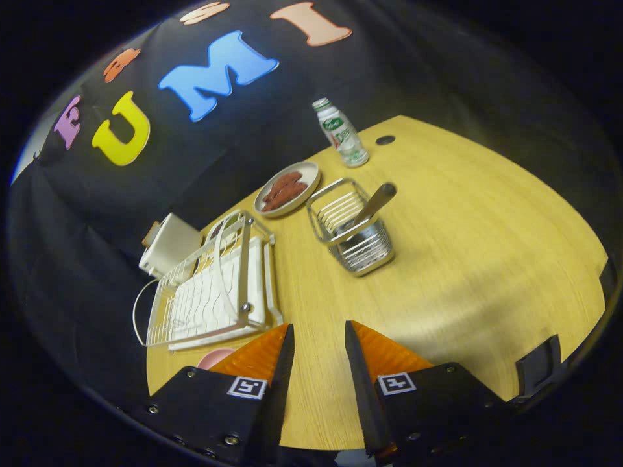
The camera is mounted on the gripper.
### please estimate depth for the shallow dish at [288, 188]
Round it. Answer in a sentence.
From the lens, the shallow dish at [288, 188] is about 21 in away.

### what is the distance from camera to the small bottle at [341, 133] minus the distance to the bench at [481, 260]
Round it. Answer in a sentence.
The camera's distance to the small bottle at [341, 133] is greater than its distance to the bench at [481, 260] by 7 in.

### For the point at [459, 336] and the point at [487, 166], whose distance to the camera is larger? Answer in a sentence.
Of the point at [459, 336] and the point at [487, 166], the camera is farther from the point at [487, 166].

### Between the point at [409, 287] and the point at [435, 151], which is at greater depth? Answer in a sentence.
Of the point at [409, 287] and the point at [435, 151], the camera is farther from the point at [435, 151].

